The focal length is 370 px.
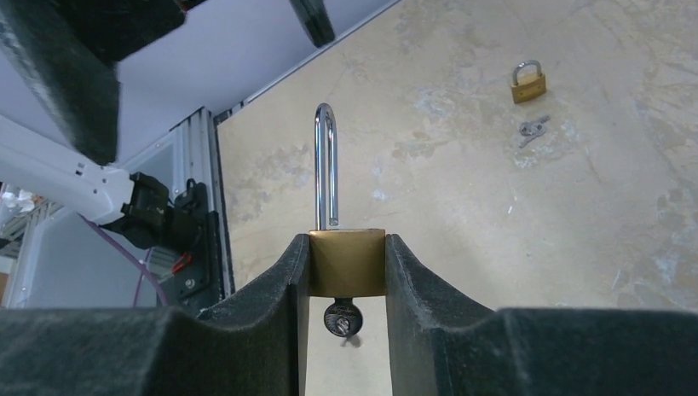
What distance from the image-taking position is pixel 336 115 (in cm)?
58.7

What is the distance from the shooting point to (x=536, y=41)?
1.541 ft

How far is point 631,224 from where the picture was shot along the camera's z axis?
0.339 meters

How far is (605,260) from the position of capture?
337mm

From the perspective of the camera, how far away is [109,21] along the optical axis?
0.165 meters

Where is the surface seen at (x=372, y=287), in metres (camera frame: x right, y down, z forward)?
(0.009, 0.034, 0.142)

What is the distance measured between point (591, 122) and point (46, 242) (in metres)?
1.079

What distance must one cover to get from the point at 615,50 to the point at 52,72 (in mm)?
513

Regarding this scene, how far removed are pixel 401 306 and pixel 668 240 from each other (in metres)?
0.367

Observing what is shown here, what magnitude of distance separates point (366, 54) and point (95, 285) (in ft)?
2.122

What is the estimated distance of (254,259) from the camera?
1.780 feet

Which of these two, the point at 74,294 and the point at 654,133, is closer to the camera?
the point at 654,133

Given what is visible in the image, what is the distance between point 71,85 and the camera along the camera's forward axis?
12.6cm

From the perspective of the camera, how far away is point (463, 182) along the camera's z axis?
437 millimetres

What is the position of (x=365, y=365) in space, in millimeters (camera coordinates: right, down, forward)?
(18, 184, 402)

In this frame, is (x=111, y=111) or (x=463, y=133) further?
(x=463, y=133)

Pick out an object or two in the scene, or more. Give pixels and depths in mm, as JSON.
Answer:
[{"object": "gold-coloured brass padlock", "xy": [347, 264], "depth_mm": 141}, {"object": "beige table", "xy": [497, 248], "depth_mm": 387}]

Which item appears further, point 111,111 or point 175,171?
point 175,171
